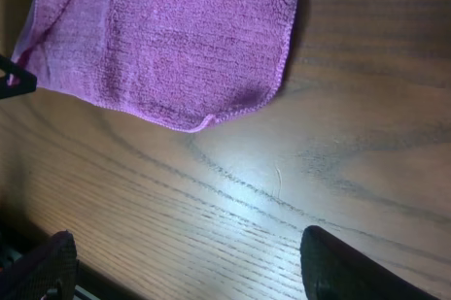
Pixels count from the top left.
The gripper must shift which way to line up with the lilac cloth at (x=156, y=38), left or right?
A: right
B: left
B
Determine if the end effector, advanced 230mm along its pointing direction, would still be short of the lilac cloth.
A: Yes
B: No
B
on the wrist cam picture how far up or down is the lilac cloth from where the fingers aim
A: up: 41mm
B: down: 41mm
A
